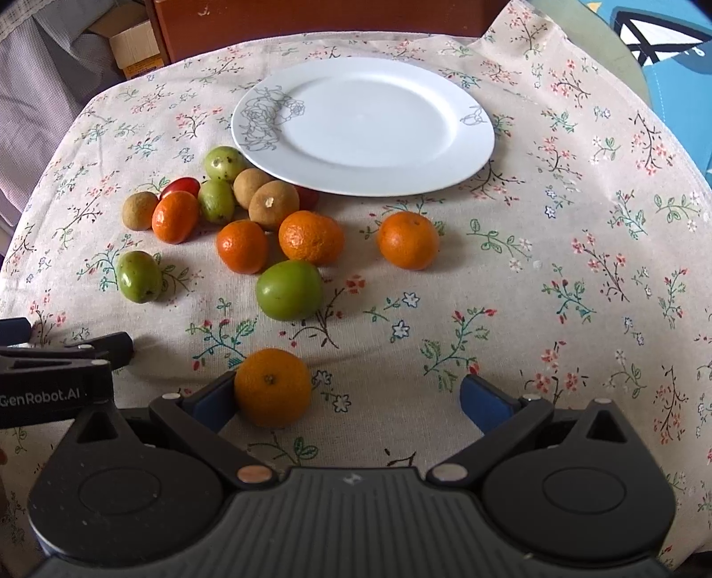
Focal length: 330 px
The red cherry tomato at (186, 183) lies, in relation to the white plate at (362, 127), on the left side of it in the image.
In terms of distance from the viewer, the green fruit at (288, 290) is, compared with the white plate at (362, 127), closer.
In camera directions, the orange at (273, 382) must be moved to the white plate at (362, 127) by 39 mm to the right, 165 mm up and 103 mm forward.
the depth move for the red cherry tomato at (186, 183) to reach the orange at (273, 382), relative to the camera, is closer
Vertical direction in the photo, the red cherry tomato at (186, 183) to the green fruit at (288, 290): down.
